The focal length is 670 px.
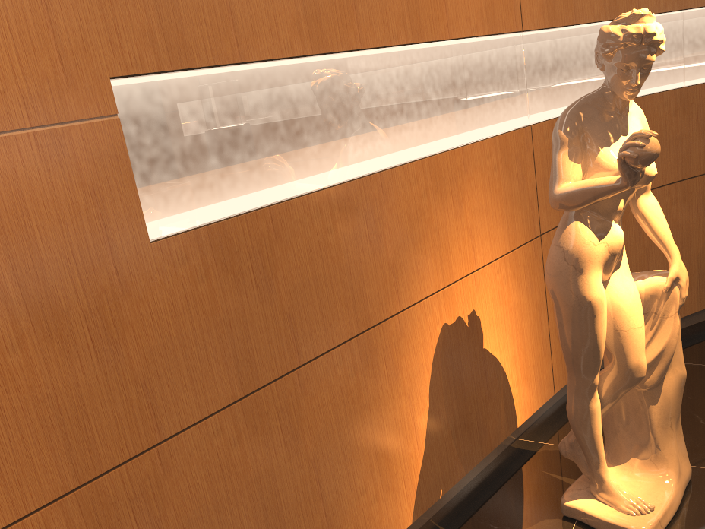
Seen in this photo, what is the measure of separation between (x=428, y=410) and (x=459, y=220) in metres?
0.76

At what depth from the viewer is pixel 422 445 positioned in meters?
2.60

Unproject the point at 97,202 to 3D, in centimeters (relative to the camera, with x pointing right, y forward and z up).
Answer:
(-60, 161, 15)

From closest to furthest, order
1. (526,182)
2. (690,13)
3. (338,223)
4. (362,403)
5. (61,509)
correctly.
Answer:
(61,509) < (338,223) < (362,403) < (526,182) < (690,13)

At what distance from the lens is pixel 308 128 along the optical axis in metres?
2.08

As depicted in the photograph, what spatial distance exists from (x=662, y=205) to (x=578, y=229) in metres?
1.86

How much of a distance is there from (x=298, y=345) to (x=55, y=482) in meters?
0.78

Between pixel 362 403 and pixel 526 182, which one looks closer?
pixel 362 403

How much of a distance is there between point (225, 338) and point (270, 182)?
471 millimetres

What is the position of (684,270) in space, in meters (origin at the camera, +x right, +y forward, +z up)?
(1.21, 2.44, -0.02)

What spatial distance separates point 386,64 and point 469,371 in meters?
1.29

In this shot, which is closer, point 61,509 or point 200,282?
point 61,509

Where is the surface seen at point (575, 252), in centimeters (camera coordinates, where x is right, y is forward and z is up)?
(74, 224, 4)

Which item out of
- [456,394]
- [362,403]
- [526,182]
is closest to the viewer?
[362,403]

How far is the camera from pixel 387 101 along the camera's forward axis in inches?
91.7

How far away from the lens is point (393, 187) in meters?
2.37

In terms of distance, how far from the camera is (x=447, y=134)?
2.59 meters

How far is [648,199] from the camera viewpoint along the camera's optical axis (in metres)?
2.41

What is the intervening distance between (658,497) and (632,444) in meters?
0.22

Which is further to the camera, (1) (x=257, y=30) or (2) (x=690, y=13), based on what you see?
(2) (x=690, y=13)

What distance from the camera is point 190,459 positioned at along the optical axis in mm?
1838

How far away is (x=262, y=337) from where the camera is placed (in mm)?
1991

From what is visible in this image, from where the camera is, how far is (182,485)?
1.83 m
